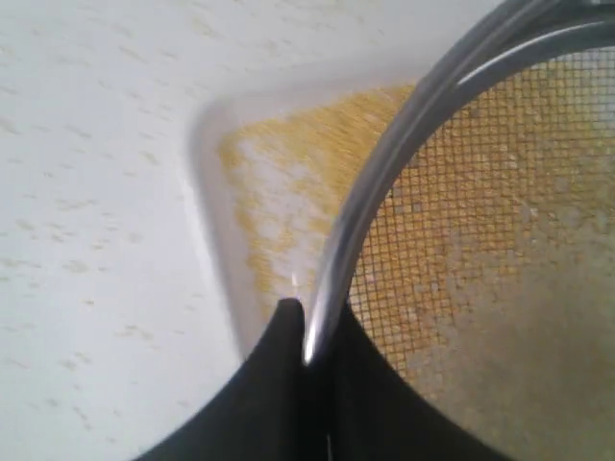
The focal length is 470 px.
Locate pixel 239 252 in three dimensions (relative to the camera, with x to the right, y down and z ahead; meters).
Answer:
(-0.031, 0.020, 0.218)

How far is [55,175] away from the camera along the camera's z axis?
210 millimetres

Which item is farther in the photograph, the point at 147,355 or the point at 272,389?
the point at 147,355

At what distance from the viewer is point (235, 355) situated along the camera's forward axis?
8.53 inches

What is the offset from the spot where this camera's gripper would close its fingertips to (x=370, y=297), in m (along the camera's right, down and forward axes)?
(0.027, 0.008, 0.094)

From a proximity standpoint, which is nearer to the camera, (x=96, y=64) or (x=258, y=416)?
(x=258, y=416)

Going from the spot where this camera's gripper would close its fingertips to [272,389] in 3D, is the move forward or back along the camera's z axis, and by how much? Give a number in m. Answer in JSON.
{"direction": "back", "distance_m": 0.043}

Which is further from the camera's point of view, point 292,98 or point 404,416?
point 292,98

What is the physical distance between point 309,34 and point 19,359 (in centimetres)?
19.4

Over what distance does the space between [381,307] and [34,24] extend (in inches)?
7.74

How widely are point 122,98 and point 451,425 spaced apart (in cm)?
19.5

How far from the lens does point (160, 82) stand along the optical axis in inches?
8.45

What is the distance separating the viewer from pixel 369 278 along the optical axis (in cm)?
21.4

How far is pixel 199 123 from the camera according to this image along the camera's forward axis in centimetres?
21.2

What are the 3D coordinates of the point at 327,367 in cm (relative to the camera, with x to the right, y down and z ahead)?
(0.4, 3.0, 9.1)

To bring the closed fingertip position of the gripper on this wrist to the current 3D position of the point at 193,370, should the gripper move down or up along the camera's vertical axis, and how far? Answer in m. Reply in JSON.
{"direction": "down", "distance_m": 0.042}

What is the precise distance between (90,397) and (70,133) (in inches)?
4.62

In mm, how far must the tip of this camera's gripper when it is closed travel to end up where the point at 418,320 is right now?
109

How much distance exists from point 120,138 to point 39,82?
41 millimetres

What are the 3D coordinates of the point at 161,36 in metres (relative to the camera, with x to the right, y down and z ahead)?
(-0.065, -0.078, 0.214)

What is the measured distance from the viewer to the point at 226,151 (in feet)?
0.707

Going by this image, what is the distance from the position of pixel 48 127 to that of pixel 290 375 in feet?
0.590

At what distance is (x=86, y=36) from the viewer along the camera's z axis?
8.28 inches

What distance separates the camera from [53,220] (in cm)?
21.0

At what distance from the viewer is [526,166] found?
224mm
